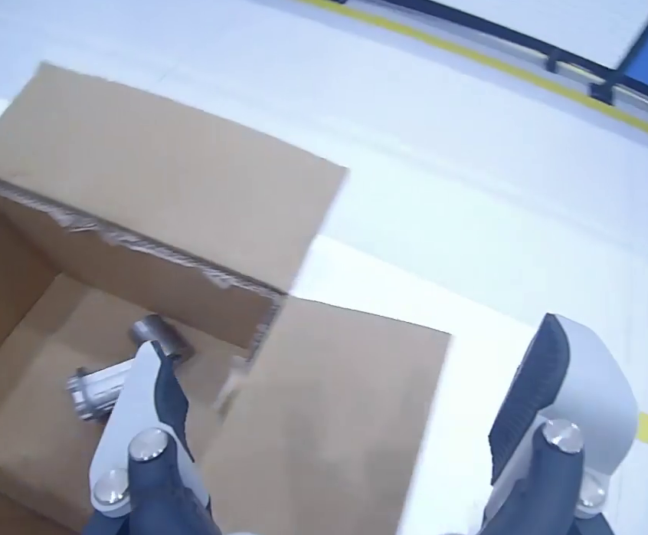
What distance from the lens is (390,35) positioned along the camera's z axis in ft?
6.209

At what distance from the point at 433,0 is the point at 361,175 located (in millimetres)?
1201

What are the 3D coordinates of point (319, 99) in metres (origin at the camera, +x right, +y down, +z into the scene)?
(-0.023, -0.684, 1.603)

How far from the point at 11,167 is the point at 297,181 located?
22.9 centimetres

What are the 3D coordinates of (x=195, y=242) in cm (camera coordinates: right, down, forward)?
(-9.5, -1.5, 28.7)

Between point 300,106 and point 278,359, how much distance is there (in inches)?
59.17

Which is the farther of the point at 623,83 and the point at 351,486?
the point at 623,83

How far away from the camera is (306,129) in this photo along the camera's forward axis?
1.505 metres

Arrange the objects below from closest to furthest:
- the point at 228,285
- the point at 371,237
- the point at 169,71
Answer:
the point at 228,285 → the point at 371,237 → the point at 169,71

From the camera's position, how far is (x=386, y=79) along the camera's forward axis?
170.5 cm

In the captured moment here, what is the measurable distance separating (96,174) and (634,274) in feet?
5.273

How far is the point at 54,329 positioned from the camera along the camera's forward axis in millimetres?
420

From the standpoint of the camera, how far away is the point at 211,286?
30.6 cm

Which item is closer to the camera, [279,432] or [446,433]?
[279,432]

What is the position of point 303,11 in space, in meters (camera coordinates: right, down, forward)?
(-0.106, -1.272, 1.948)

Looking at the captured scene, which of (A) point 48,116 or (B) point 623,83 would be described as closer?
(A) point 48,116

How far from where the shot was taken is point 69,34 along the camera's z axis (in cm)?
174.9

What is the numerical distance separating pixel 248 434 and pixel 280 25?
2075mm

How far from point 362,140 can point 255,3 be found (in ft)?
3.526

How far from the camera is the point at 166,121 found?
1.089 ft

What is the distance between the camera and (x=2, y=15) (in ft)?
5.979

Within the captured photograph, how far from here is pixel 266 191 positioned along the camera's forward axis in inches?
11.95

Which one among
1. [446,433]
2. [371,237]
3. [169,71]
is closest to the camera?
[446,433]
